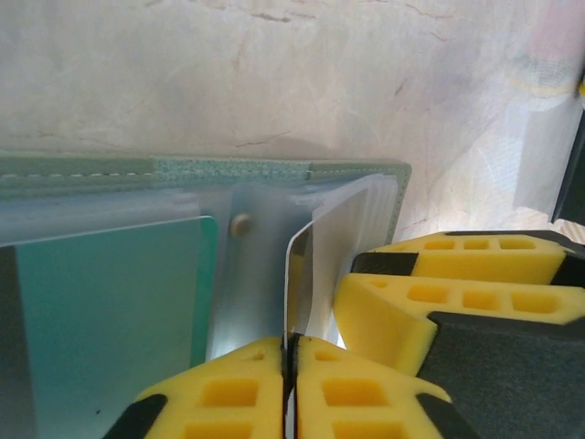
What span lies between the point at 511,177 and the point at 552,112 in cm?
5.6

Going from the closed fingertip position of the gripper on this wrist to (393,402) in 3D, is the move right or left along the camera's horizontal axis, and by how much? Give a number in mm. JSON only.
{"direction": "right", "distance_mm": 17}

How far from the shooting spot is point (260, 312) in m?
0.10

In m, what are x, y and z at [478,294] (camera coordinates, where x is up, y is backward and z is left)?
(-0.019, -0.091, -0.049)

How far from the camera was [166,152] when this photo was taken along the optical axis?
7.2 cm

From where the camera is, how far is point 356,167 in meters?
0.12

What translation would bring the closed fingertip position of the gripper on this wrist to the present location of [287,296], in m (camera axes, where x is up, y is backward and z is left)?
(0.014, -0.006, 0.001)

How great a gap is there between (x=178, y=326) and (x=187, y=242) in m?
0.02

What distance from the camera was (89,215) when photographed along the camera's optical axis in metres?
0.06

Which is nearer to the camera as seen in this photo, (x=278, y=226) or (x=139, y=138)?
(x=139, y=138)

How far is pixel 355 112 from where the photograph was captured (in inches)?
4.18

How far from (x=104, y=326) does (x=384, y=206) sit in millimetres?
104

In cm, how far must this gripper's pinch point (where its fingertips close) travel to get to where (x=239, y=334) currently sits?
1.5

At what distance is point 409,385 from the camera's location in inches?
2.55

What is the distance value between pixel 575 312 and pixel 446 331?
1.11 inches

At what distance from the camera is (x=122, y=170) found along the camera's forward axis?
67mm

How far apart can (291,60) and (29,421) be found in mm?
89

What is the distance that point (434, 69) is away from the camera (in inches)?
4.96

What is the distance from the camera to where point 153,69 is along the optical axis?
0.06 m

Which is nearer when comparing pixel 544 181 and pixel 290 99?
pixel 290 99

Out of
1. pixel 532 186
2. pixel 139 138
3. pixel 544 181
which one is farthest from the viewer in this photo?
pixel 544 181

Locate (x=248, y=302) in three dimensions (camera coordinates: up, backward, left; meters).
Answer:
(-0.022, -0.096, 0.010)

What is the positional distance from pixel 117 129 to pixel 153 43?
0.02 metres

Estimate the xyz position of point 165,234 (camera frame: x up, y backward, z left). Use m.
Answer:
(-0.003, -0.068, 0.023)

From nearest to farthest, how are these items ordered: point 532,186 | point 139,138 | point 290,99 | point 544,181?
point 139,138 < point 290,99 < point 532,186 < point 544,181

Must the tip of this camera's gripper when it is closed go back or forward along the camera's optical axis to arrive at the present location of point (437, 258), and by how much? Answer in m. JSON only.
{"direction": "forward", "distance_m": 0.025}
